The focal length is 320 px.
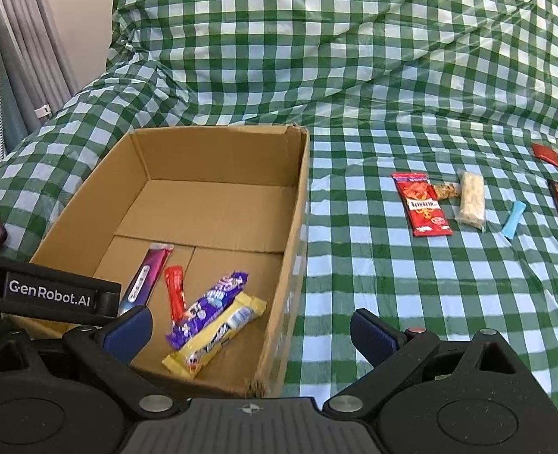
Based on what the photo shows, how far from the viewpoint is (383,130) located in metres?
0.636

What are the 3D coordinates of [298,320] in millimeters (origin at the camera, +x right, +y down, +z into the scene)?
(24, 109, 368)

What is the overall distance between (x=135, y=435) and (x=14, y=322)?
0.306 metres

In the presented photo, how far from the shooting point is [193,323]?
31.0cm

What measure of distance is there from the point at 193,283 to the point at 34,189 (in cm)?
26.2

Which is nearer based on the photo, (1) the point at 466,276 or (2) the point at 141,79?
(1) the point at 466,276

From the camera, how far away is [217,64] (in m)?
0.646

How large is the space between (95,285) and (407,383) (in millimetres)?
132

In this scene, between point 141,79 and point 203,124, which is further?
point 203,124

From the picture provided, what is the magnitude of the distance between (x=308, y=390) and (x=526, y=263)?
372 millimetres

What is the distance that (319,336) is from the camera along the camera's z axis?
34.9 centimetres

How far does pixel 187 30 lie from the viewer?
0.608m

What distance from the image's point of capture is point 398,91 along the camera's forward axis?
0.625 meters

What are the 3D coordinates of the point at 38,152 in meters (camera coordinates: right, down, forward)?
(-0.368, -0.119, 0.389)

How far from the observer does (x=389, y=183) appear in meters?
0.525

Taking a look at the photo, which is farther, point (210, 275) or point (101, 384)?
point (210, 275)

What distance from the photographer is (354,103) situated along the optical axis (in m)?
0.646
